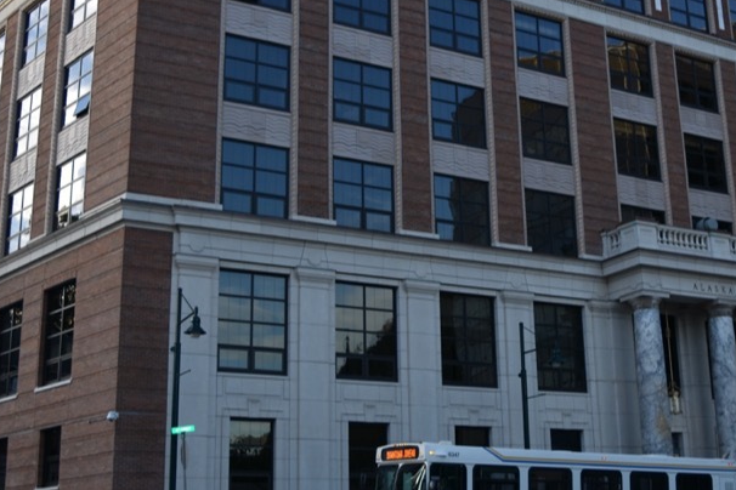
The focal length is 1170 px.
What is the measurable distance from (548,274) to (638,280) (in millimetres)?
3362

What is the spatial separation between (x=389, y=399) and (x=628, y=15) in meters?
20.8

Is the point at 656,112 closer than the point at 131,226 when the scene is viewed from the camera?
No

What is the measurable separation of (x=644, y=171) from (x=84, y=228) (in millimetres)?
22766

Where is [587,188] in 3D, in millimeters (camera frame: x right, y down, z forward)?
(8698, -2239, 45852)

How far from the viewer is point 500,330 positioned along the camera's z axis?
4234 centimetres

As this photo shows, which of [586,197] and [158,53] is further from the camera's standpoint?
[586,197]

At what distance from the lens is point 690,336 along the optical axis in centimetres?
4579

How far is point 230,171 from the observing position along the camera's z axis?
3918 cm

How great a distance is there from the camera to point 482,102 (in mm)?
44802

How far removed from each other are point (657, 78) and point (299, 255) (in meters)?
19.4

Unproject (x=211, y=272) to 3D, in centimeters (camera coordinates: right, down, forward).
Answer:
(-491, 85, 3758)

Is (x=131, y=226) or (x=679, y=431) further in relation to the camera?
(x=679, y=431)

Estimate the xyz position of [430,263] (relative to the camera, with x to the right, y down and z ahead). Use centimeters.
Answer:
(223, 66, 4148)

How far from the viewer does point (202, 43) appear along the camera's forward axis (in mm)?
39470

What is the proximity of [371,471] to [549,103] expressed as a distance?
16.6 metres

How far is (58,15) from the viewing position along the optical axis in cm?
4463

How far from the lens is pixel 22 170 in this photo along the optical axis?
148ft

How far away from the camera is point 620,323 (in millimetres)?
44873

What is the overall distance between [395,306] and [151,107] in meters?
10.6

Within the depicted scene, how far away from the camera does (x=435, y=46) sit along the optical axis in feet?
145
